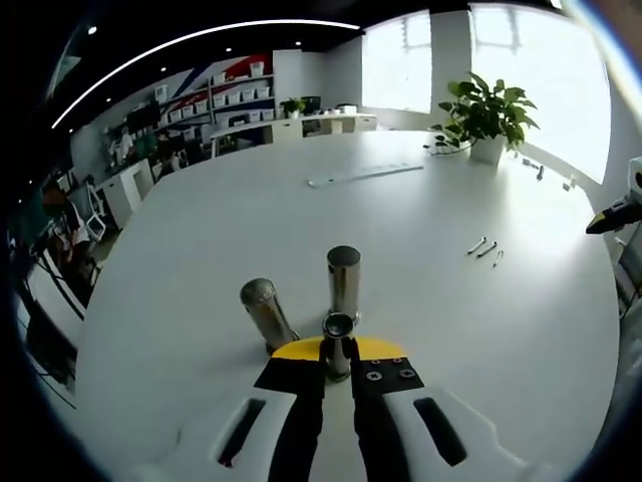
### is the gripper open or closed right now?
it looks mostly closed, with its fingers close together around a small metal piece.

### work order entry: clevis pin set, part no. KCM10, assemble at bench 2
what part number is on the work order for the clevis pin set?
KCM10

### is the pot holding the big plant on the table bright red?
no, it's white

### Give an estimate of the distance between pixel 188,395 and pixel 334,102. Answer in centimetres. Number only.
556.0

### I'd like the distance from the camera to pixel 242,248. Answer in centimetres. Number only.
23.8

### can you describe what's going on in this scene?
a gripper with black and yellow fingers is working over a big white table with some shiny metal cylinders and a few small metal pieces on it. a leafy potted plant sits near bright windows on the right. behind the table there's an office or workshop area with shelves of white bins.

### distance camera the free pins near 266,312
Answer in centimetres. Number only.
10.7

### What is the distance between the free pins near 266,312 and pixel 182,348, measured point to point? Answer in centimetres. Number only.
11.0

